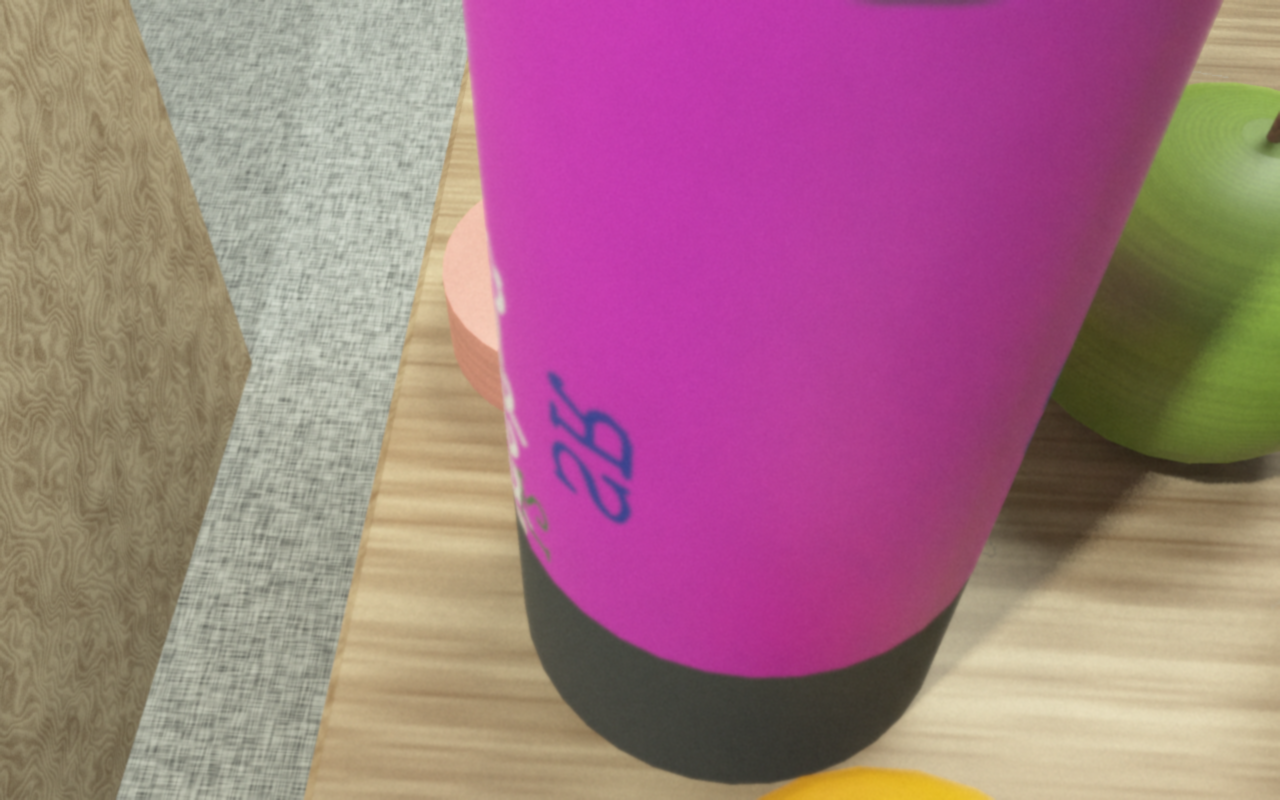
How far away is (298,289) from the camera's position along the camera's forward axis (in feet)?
3.833

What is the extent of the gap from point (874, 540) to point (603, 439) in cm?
3.5

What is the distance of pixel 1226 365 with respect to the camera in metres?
0.212

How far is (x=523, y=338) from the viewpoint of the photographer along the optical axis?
0.152 metres

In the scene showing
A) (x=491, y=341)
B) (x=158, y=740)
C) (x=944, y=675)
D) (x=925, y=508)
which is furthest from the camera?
(x=158, y=740)

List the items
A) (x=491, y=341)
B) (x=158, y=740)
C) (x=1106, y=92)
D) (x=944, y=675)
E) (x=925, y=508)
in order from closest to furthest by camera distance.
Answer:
(x=1106, y=92), (x=925, y=508), (x=944, y=675), (x=491, y=341), (x=158, y=740)

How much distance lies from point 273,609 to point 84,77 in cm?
40.6

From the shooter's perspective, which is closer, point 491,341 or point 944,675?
point 944,675

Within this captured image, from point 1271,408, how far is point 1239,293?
2.2 centimetres

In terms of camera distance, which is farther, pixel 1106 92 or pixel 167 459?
pixel 167 459

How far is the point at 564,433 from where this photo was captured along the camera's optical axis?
0.512 ft

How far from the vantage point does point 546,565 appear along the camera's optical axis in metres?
0.190

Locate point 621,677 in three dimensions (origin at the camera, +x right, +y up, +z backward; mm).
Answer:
(-3, -42, -194)

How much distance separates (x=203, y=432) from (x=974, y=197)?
96.8 cm

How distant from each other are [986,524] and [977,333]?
5.4cm

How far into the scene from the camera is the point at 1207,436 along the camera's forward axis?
224 mm

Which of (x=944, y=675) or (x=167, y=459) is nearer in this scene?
(x=944, y=675)

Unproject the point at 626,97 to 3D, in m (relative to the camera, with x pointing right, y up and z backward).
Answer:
(-0.001, 0.026, -0.109)

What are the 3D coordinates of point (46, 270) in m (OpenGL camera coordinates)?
(-0.340, 0.074, -0.737)

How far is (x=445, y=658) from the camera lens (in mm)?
226

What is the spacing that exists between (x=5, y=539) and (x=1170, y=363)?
0.663 meters

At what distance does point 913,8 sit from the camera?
0.310 feet

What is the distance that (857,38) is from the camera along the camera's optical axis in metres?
0.097
